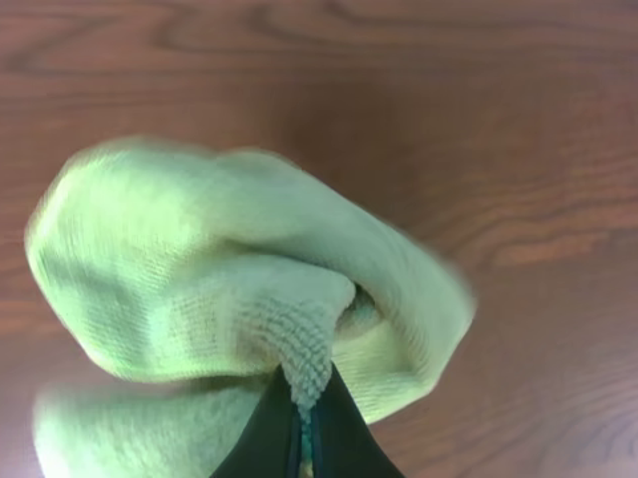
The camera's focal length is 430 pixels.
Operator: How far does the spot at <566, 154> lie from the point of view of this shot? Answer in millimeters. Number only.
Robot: 423
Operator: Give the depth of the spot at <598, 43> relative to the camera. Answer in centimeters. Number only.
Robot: 44.7
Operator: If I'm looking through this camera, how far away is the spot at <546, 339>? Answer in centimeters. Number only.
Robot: 39.3
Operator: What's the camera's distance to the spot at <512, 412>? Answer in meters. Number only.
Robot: 0.380
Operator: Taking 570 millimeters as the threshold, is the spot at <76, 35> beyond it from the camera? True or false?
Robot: False.
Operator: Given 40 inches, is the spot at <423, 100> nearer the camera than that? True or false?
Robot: True.
